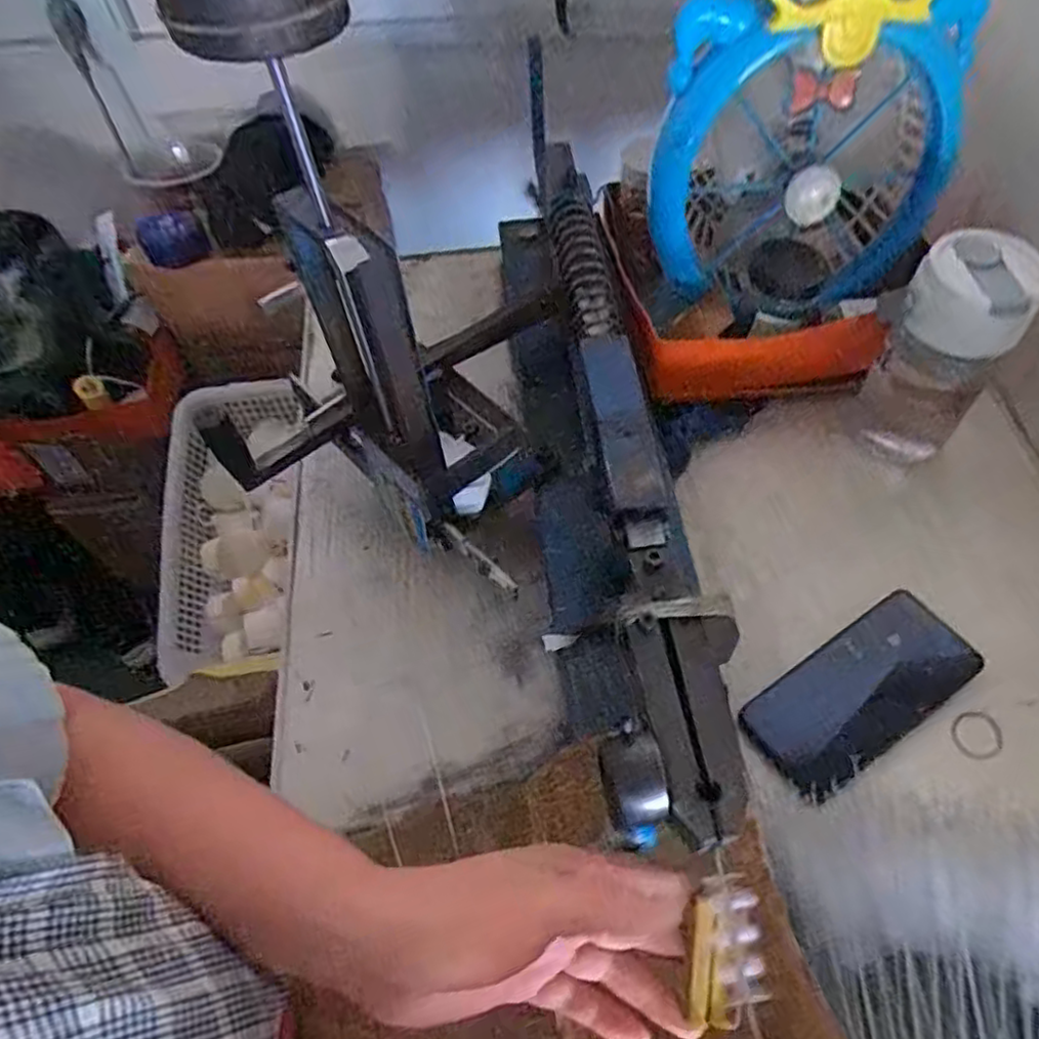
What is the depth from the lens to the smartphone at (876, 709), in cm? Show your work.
Edge pixels: (770, 765), (945, 623)
Actual size across the view ~ 15.3 cm
Size in pixels = sqrt((945 - 770)**2 + (765 - 623)**2) = 225 px
Focal length ~ 700 px
Depth = focal length * actual size / size in pixels = 700 * 15.3 / 225 = 47.6 cm
